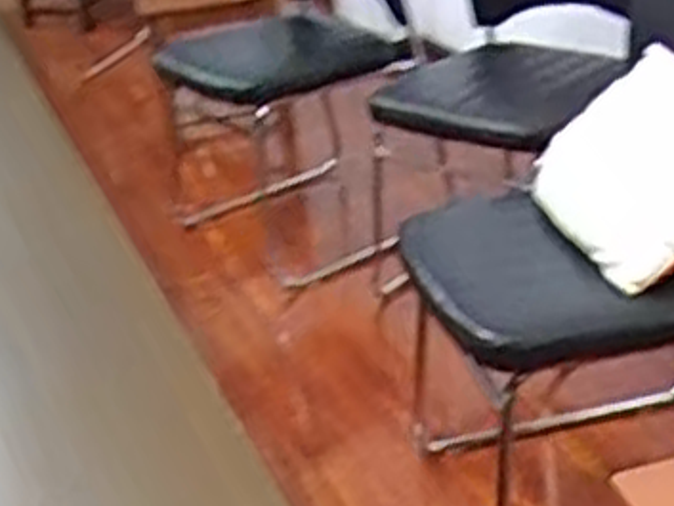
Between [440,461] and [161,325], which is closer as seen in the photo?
[161,325]

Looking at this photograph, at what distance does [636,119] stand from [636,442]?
2.054 feet

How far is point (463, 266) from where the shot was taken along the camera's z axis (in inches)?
65.44

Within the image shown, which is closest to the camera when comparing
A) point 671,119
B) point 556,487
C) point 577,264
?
point 671,119

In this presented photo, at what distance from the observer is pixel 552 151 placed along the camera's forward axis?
1670 mm

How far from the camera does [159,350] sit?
1.41 m

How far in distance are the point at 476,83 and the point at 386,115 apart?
197 millimetres

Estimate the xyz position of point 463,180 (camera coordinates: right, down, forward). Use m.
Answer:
(0.264, -0.152, 2.581)

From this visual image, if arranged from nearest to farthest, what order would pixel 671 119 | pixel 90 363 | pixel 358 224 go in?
pixel 90 363 → pixel 671 119 → pixel 358 224

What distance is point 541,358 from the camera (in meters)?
1.47

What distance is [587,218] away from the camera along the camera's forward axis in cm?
161.2

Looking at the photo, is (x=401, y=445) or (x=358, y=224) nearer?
(x=401, y=445)

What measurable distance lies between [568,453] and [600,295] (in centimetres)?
40.0

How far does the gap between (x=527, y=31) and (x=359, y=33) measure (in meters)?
0.57

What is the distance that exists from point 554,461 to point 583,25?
90.9cm

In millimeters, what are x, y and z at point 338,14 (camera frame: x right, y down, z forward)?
(4, -554, 2850)

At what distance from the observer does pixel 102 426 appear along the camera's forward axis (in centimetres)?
138.9

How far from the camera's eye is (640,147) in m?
1.62

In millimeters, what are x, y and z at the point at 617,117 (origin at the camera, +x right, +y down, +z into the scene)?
(373, -180, 1638)

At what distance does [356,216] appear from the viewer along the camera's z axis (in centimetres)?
287.2

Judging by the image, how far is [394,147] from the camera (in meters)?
2.42

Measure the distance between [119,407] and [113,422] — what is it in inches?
1.42

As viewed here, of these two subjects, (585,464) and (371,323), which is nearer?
(585,464)
